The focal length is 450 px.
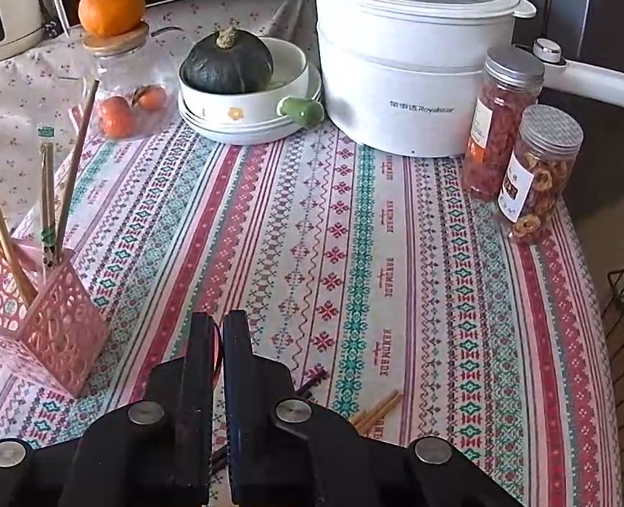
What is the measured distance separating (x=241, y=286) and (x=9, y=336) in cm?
19.5

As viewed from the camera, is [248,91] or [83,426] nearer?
[83,426]

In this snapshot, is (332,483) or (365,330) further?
(365,330)

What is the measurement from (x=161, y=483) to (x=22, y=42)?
719 mm

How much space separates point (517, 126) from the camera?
1.189ft

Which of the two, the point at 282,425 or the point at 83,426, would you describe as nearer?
the point at 282,425

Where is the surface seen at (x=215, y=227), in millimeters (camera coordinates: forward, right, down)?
(417, -92, -24)

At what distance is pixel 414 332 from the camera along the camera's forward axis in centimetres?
34.5

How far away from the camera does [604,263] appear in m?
0.761

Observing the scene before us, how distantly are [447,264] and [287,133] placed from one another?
0.232m

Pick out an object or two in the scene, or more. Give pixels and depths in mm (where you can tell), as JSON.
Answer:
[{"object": "white pot", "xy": [414, 49], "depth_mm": 366}, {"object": "pink lattice holder", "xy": [51, 332], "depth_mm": 262}, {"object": "green squash", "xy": [229, 64], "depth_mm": 440}, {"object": "orange", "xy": [113, 6], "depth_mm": 407}, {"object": "glass jar", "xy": [131, 93]}, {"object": "patterned tablecloth", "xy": [363, 252], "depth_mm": 397}]

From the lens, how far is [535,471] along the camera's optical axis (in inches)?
10.28

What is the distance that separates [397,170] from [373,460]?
0.418 m

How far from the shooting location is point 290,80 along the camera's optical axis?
18.77 inches

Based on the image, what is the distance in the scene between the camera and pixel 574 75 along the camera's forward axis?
1.393ft

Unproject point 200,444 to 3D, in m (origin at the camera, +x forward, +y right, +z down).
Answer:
(0.076, -0.019, 0.036)

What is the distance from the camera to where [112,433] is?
7.0 cm

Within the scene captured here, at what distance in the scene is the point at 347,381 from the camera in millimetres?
318
